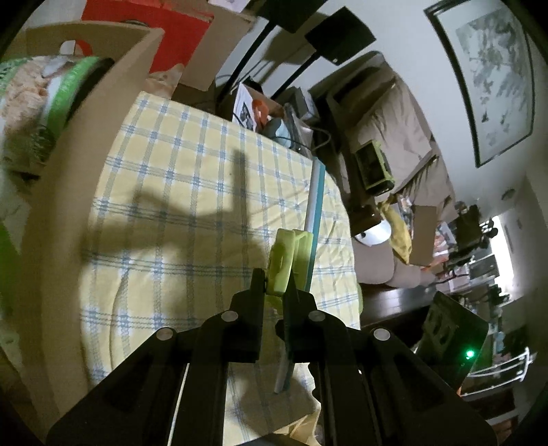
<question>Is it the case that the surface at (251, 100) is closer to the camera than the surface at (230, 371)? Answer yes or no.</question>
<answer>No</answer>
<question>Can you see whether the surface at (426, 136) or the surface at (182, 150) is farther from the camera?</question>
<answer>The surface at (426, 136), it's more distant.</answer>
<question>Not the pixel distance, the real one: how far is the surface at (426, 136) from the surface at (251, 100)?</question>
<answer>Just about 1.000 meters.</answer>
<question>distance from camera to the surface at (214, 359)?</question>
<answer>0.056 meters, roughly.</answer>
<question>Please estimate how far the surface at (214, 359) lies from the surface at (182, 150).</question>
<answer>I'd say 0.215 meters.</answer>
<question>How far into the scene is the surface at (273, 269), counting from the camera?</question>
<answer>Looks like 0.098 meters.</answer>
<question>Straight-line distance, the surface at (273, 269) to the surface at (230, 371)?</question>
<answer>I get 0.132 meters.</answer>
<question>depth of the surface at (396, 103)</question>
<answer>0.676 meters.</answer>
